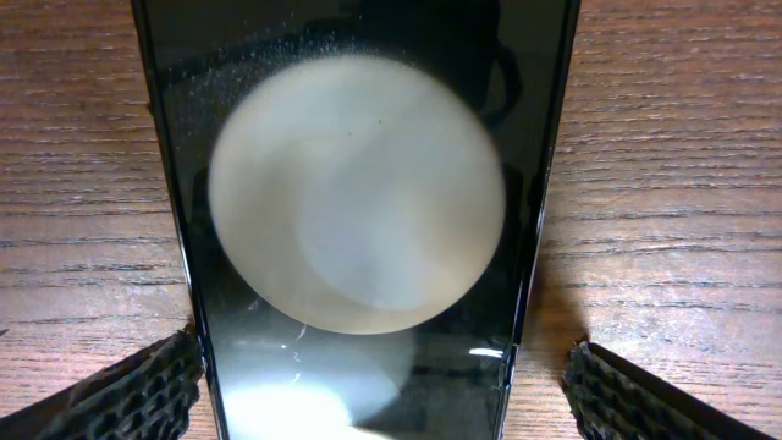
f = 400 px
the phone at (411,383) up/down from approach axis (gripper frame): 0.8cm down
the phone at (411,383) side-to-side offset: 0.6cm to the right
